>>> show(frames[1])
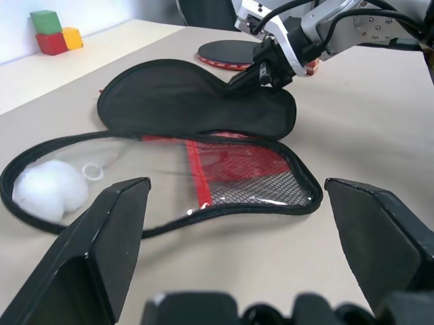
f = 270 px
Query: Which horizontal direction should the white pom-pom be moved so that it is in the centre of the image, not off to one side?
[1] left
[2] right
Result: 2
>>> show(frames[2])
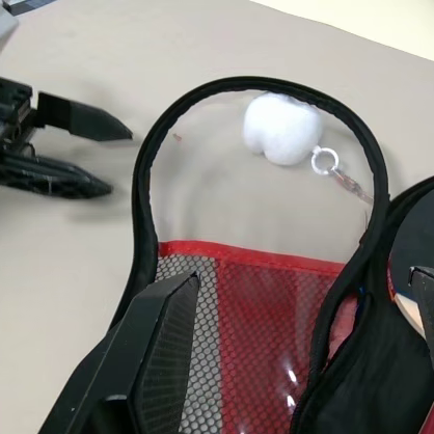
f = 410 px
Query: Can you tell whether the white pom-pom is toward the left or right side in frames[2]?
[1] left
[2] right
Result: 2
